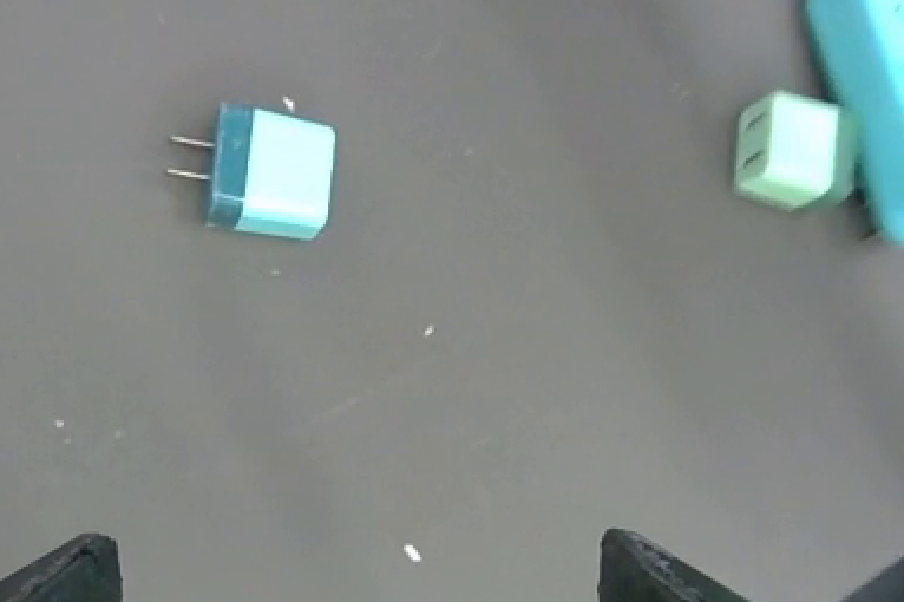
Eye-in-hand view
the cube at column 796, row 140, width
Approx. 2.0 inches.
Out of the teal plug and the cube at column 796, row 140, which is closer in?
The teal plug.
